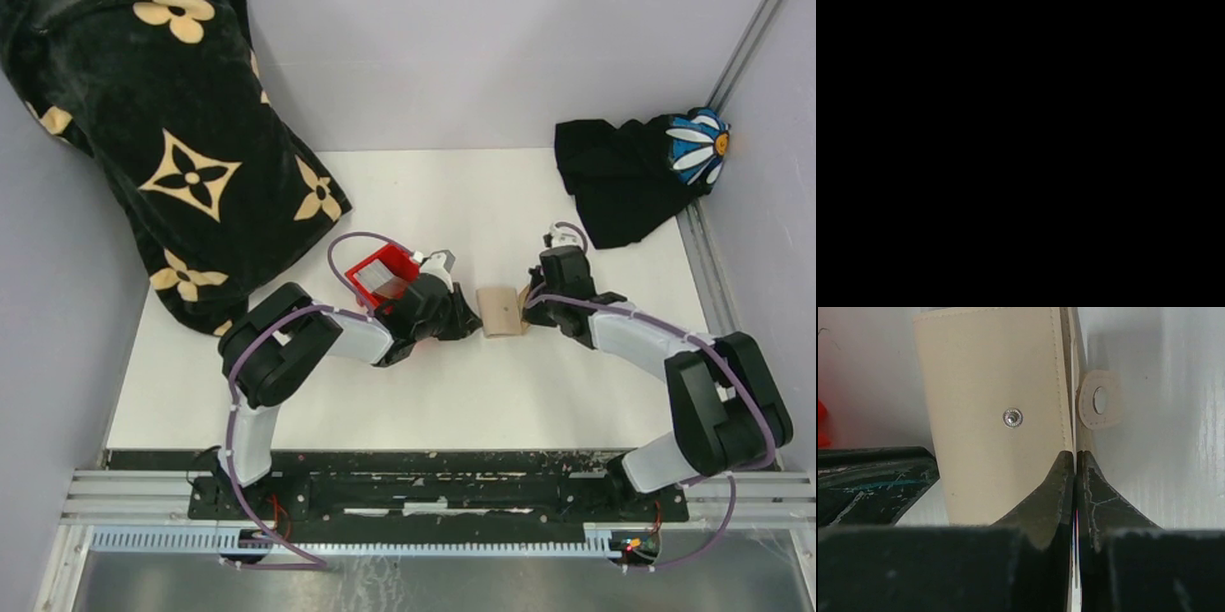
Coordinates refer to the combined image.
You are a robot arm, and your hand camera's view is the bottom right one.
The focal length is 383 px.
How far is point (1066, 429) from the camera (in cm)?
16.0
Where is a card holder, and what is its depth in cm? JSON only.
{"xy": [990, 378], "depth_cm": 16.3}
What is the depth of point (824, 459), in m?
0.170
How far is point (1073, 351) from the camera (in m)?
0.161
